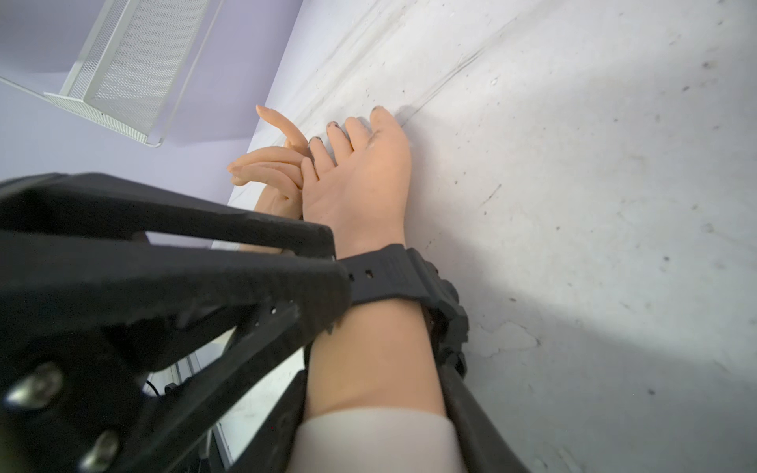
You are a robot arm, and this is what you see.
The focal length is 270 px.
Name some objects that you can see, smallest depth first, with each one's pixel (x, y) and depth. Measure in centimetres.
1. black wristwatch: [392, 271]; 9.2 cm
2. mannequin hand: [277, 167]; 21.4 cm
3. white mesh basket: [129, 77]; 31.8 cm

